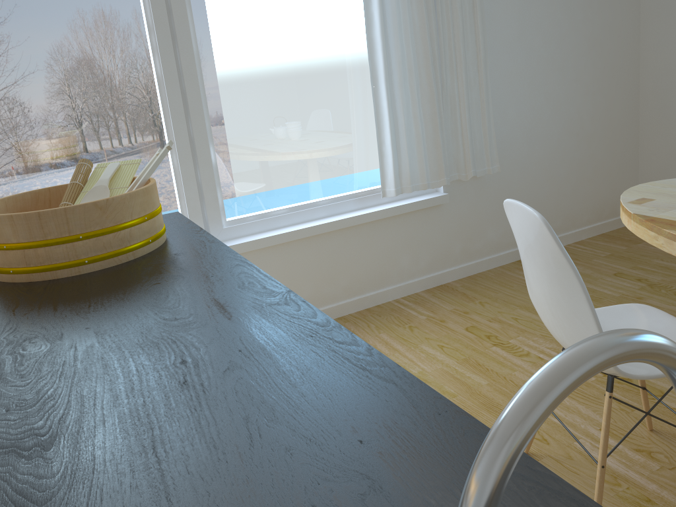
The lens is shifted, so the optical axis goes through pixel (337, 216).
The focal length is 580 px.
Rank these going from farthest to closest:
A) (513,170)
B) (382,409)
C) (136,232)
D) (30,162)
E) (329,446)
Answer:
(513,170)
(30,162)
(136,232)
(382,409)
(329,446)

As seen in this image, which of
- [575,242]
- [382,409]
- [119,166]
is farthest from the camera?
[575,242]

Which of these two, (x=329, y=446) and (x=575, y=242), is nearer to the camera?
(x=329, y=446)

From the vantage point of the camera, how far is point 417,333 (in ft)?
9.42

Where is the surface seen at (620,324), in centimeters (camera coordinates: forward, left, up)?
(175, -85, -32)

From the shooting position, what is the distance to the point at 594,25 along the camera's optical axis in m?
3.70

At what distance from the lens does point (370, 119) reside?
3.17m

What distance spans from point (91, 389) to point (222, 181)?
221cm

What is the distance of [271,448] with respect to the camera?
0.54 metres

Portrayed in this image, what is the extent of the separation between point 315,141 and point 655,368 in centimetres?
197

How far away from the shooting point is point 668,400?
2114mm

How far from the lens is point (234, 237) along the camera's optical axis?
2.89m

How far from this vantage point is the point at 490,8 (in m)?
3.31

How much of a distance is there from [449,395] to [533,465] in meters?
1.92

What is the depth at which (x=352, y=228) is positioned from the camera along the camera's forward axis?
3.12 m

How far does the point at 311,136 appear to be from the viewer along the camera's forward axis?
3.03 metres

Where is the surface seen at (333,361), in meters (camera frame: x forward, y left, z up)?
(0.69, 0.01, -0.17)

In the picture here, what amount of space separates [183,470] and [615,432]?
188 cm

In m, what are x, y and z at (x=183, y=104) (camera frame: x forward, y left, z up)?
(2.73, 0.72, 0.52)

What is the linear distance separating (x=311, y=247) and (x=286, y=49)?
1004 mm

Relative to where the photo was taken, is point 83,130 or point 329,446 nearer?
point 329,446

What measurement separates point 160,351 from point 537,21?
335 cm

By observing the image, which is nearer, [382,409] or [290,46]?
[382,409]
